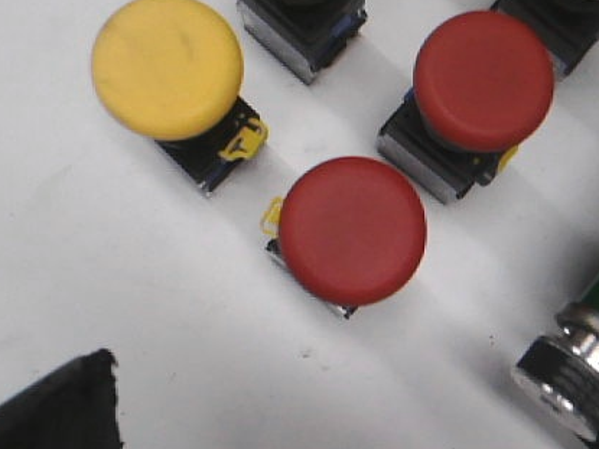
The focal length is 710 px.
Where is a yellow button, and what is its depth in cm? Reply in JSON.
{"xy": [166, 55], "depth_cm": 18.2}
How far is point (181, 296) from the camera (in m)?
0.24
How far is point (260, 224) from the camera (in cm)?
25.0
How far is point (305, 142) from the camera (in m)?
0.26
